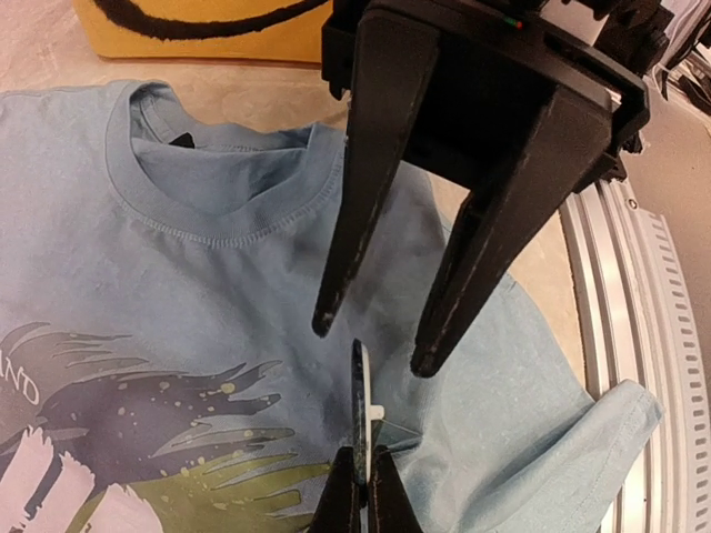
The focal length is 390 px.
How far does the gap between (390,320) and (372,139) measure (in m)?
0.110

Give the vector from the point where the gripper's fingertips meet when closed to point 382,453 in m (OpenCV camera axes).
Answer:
(0.005, -0.007, -0.008)

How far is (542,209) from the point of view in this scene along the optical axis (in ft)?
0.267

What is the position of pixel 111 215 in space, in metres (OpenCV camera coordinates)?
(-0.135, -0.028, 0.187)

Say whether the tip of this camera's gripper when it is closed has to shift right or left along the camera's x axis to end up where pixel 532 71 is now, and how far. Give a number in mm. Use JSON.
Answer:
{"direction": "right", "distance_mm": 40}

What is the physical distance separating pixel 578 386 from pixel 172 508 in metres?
0.218

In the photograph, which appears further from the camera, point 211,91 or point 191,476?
point 211,91

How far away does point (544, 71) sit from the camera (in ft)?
0.256

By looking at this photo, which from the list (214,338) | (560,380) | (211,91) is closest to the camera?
(214,338)

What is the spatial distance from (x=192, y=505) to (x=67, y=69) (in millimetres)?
346

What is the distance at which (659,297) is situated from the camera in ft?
0.783

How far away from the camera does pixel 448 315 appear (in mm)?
92

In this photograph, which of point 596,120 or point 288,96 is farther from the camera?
point 288,96

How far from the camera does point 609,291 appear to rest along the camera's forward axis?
232 mm

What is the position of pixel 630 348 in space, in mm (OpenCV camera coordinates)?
(182, 54, 214)

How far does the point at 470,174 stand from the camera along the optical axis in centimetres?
11.6

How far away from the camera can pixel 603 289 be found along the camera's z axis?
0.761ft

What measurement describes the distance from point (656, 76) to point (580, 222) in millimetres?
442

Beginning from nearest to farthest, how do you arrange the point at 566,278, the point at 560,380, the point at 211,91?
the point at 560,380 < the point at 566,278 < the point at 211,91

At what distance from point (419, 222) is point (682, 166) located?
396 millimetres

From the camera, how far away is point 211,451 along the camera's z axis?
5.66 inches

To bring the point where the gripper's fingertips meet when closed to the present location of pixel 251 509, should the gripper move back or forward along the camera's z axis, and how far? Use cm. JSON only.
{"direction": "forward", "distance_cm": 4.6}

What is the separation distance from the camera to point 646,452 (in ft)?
0.594

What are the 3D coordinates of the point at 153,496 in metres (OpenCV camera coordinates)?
(-0.089, 0.101, 0.136)

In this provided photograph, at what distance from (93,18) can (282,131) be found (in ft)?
0.619

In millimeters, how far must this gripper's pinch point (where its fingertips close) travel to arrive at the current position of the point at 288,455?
65

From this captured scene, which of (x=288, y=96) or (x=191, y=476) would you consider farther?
(x=288, y=96)
